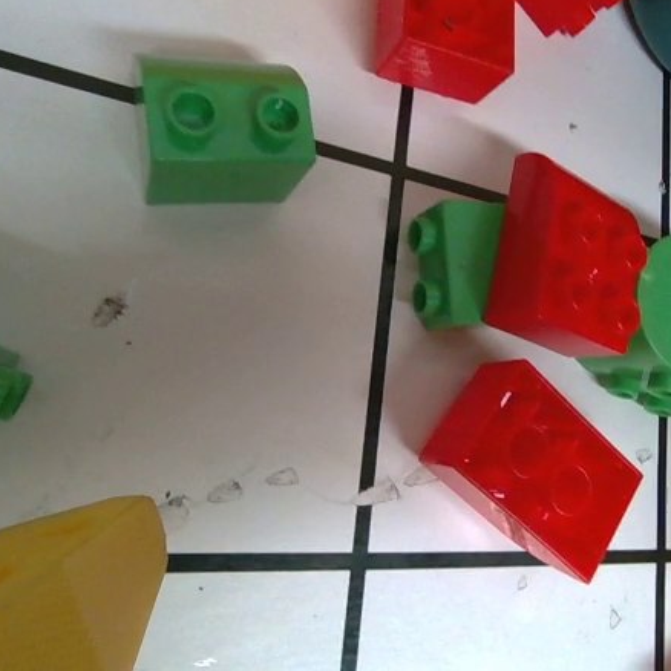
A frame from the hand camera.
If this photo were mirrored horizontally, which would appear on the right, the stacked red brick at (x=567, y=256) or the low green brick at (x=448, y=258)?
The low green brick.
Scanning the photo from top to bottom, do you reach the flat red brick at (x=533, y=466) after the stacked red brick at (x=567, y=256)?
Yes.
If someone at the camera is told to take the leftmost of the two, which do they pick, the low green brick at (x=448, y=258) or the stacked red brick at (x=567, y=256)?
The low green brick.
